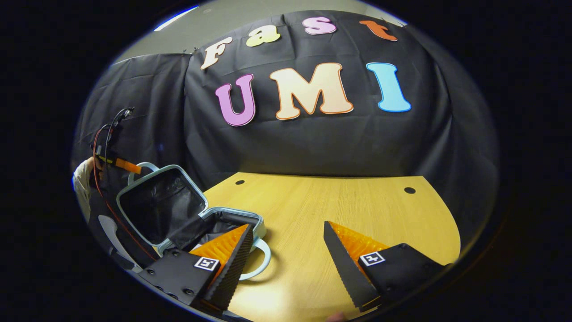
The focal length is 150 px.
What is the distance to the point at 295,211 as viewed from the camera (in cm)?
48.3

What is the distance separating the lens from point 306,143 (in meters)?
0.691

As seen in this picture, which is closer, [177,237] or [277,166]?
[177,237]

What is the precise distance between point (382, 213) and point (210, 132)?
3.409 ft

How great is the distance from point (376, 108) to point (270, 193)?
673 mm

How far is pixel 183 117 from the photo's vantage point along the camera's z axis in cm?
84.1

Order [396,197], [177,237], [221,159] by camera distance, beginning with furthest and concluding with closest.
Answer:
[221,159] → [396,197] → [177,237]

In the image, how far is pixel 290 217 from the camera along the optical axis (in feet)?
1.486

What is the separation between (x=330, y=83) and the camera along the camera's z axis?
0.555 metres

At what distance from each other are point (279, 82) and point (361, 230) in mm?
787

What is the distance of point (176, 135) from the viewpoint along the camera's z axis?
31.53 inches

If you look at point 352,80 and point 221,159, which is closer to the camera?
point 352,80

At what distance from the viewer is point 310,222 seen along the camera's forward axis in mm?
417

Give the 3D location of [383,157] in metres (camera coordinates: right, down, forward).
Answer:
(0.482, -0.039, 0.594)

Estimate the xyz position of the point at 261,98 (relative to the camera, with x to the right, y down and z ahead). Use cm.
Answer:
(-12.7, -39.1, 66.4)

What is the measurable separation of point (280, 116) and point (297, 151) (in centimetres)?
21.9

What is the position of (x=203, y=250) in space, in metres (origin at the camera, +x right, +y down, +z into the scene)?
(-0.069, 0.081, 0.084)

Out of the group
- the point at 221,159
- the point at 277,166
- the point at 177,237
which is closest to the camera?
the point at 177,237

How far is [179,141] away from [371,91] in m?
1.254

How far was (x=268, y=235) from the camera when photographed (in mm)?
380

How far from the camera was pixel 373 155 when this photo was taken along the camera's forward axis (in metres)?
0.610

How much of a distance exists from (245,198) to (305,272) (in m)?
0.438

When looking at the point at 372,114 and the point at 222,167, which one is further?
the point at 222,167
